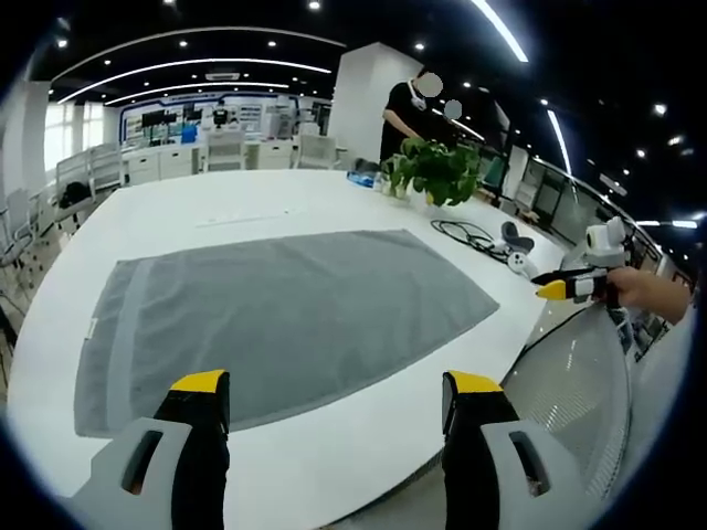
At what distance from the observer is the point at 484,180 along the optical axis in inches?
59.29

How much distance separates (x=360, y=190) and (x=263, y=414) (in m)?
0.896

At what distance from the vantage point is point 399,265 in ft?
1.549

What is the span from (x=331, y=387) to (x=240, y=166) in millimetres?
2742

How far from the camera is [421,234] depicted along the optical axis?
646 millimetres

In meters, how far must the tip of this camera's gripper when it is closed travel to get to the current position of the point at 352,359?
0.153

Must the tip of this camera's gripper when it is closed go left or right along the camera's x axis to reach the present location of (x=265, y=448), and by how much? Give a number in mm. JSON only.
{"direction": "left", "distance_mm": 71}

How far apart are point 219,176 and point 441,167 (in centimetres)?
89.1

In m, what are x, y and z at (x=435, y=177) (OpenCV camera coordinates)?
(0.307, -0.315, 0.723)

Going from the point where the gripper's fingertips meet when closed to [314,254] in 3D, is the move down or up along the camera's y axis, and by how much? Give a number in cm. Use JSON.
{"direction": "up", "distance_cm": 7.7}

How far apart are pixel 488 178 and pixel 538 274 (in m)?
1.293

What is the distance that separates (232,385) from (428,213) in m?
0.846

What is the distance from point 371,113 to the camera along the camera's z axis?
278.1 centimetres

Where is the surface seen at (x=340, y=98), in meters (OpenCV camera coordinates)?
(-0.095, -2.830, 3.162)

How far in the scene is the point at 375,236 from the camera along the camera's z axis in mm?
567

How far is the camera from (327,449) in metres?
0.168

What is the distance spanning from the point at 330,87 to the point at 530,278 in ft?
19.706

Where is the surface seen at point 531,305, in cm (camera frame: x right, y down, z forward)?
(46.3, 9.2, 44.4)

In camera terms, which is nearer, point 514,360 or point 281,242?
point 514,360

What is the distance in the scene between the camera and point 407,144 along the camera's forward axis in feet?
2.613

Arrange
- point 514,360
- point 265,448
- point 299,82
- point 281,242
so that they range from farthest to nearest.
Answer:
point 299,82, point 281,242, point 514,360, point 265,448

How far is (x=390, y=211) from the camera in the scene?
0.771m

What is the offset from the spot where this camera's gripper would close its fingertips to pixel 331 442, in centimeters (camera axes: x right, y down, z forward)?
(-1.1, 11.3, 5.1)

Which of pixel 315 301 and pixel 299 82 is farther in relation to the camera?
pixel 299 82

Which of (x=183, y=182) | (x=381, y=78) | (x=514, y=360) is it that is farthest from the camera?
(x=381, y=78)

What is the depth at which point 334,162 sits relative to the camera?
283.6cm

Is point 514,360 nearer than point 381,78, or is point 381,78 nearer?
point 514,360
